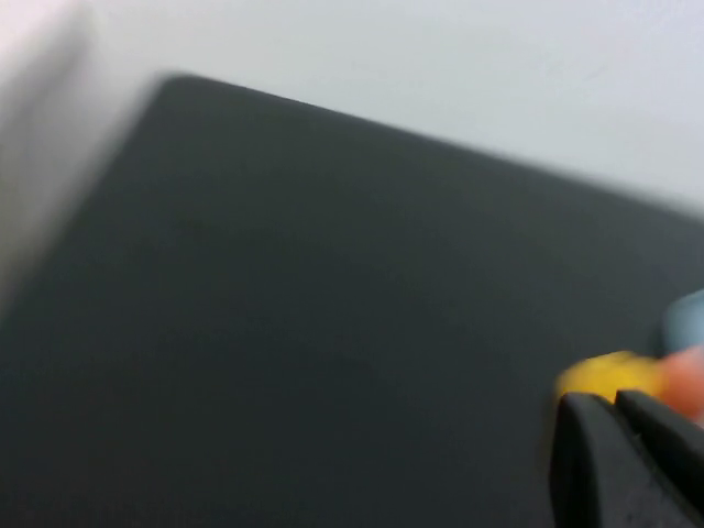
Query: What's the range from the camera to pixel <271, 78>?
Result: 566mm
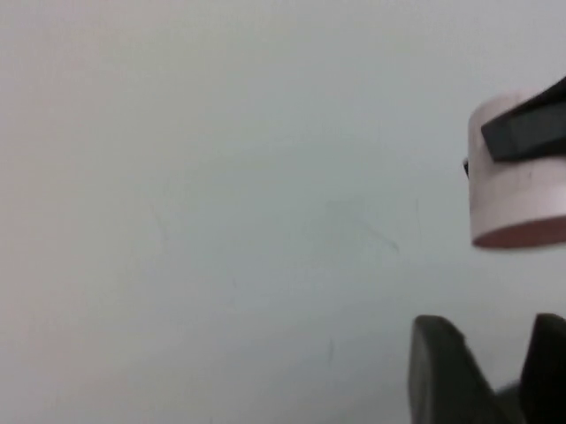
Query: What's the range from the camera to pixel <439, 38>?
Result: 311mm
